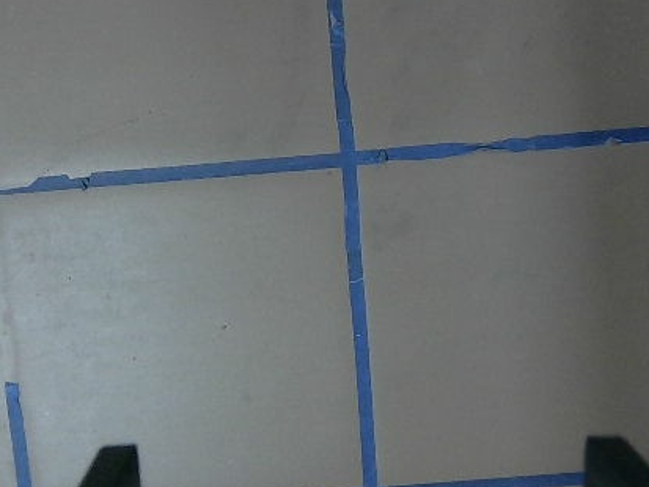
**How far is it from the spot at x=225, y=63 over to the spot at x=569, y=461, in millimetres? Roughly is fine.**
About 370 mm.

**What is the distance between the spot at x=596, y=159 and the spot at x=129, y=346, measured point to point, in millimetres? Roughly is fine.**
About 347 mm.

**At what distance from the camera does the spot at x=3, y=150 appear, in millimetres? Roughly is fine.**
About 486 mm.

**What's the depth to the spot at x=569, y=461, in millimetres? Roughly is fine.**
About 534 mm.

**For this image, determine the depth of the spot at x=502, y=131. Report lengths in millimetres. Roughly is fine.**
About 490 mm.

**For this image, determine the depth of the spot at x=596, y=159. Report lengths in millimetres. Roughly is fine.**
About 495 mm.

